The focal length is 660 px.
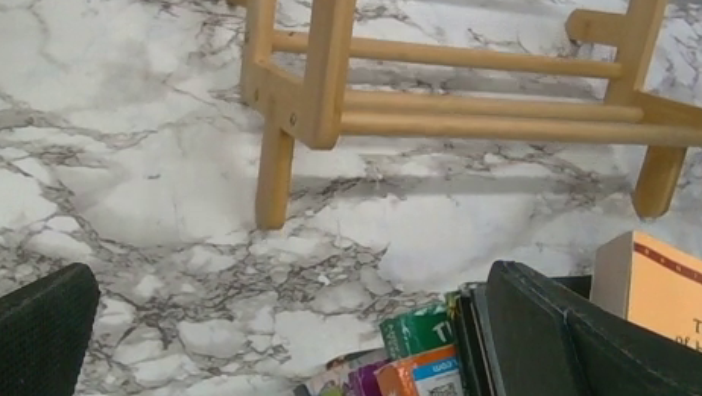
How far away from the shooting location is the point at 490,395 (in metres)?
0.24

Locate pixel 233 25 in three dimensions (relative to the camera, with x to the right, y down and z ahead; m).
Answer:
(-0.089, -0.131, 0.493)

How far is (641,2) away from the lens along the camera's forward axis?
55.6 cm

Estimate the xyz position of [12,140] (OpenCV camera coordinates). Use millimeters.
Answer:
(-205, -35, 388)

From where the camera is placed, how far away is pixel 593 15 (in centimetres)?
61.9

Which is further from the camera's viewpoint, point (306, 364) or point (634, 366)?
point (306, 364)

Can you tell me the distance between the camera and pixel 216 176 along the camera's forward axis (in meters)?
0.43

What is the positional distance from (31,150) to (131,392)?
0.16 meters

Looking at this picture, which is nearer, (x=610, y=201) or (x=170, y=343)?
(x=170, y=343)

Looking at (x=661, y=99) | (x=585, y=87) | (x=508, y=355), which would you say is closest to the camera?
(x=508, y=355)

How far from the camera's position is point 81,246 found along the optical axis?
0.38 m

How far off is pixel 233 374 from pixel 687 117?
38.8 cm

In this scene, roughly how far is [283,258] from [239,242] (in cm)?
3.1

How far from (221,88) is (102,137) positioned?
0.303 ft

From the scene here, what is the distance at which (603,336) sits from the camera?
100mm

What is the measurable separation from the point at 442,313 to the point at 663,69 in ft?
1.69

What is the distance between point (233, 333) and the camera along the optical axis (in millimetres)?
393

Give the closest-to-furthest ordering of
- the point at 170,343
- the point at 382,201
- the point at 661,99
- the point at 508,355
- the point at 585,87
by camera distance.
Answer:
the point at 508,355
the point at 170,343
the point at 382,201
the point at 661,99
the point at 585,87

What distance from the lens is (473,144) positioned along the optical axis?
537mm

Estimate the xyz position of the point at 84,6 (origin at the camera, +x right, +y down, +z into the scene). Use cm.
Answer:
(-18.6, -13.3, 44.8)

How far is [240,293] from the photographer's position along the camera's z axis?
1.329 feet

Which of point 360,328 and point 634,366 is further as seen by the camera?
point 360,328

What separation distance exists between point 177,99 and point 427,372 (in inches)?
10.86
